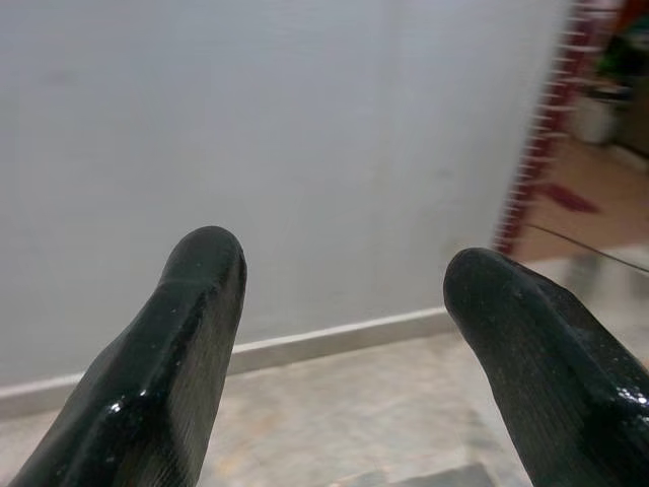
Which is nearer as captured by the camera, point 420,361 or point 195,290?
point 195,290

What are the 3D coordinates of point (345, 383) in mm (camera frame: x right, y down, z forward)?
(41, 318, 931)

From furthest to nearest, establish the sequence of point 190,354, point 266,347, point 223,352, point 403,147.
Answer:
1. point 266,347
2. point 403,147
3. point 223,352
4. point 190,354

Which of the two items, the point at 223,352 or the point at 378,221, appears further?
the point at 378,221

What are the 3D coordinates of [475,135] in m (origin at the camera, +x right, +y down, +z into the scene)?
(0.276, -0.200, 0.764)

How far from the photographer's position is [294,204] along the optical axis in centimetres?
75.3

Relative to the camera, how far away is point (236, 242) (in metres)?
0.097

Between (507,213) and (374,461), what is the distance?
566mm

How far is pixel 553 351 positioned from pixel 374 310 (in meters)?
0.883

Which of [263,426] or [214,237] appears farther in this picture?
[263,426]

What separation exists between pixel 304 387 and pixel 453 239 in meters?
0.459

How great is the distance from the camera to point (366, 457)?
0.810 metres

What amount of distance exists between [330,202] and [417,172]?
0.567 ft

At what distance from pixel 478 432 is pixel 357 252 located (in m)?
0.456

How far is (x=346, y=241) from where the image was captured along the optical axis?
80.5 centimetres

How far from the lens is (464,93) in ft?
2.409

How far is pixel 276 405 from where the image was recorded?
2.893 ft

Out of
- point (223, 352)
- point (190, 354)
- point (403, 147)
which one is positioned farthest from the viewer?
point (403, 147)

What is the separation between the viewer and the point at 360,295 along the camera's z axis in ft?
2.923

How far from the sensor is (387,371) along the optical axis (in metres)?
0.956

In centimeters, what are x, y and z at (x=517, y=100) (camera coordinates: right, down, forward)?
(35.4, -26.3, 75.8)

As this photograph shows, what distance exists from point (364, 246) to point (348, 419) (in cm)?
37.0

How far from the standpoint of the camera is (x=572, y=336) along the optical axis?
0.064 m
